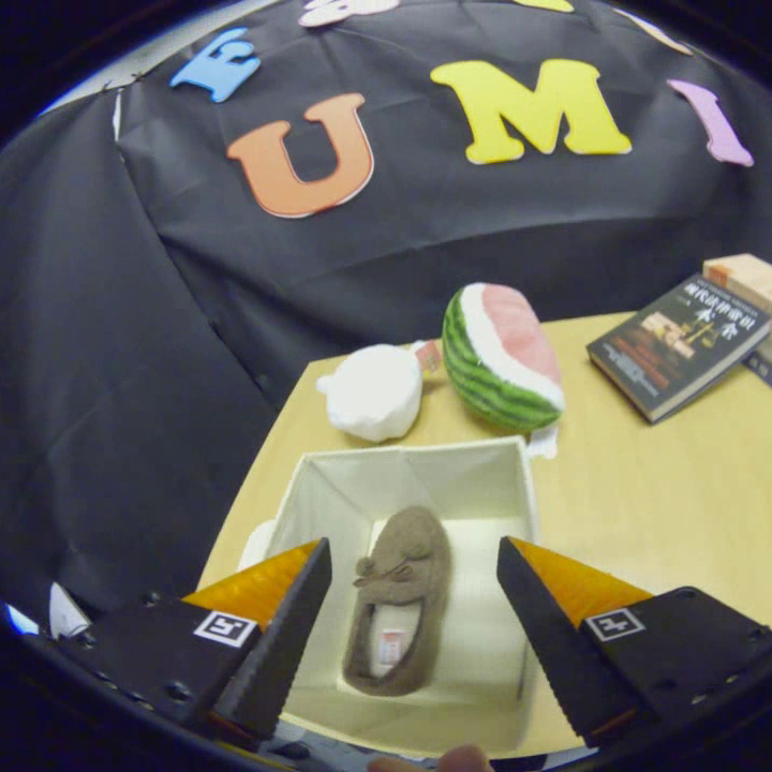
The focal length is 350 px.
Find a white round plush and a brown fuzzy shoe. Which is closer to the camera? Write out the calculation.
White round plush: pixel (372, 389), depth ~ 44.7 cm
Brown fuzzy shoe: pixel (405, 569), depth ~ 29.7 cm
Compare the depths: 29.7 < 44.7
Answer: brown fuzzy shoe
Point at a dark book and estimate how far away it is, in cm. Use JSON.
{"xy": [682, 341], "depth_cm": 37.4}
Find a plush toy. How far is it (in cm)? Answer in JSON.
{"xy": [495, 346], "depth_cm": 40.0}
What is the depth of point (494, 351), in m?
0.398
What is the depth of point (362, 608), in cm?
28.1
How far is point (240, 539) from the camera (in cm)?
41.5
